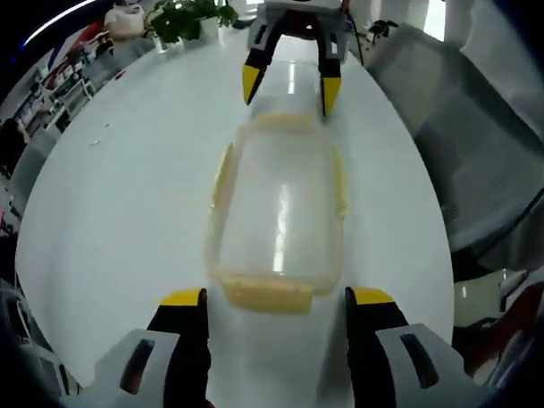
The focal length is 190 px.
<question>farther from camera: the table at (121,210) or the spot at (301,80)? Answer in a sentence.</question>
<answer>I think the spot at (301,80).</answer>
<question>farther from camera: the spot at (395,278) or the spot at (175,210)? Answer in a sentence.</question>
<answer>I think the spot at (175,210).</answer>
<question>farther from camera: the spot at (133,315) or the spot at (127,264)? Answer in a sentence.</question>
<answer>I think the spot at (127,264).</answer>
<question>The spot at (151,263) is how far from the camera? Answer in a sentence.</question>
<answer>That's 14.7 centimeters.</answer>
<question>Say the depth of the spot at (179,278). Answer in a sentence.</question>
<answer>I'd estimate 14.1 centimeters.</answer>
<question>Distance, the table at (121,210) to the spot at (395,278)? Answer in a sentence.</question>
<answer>My estimate is 30.0 centimeters.</answer>
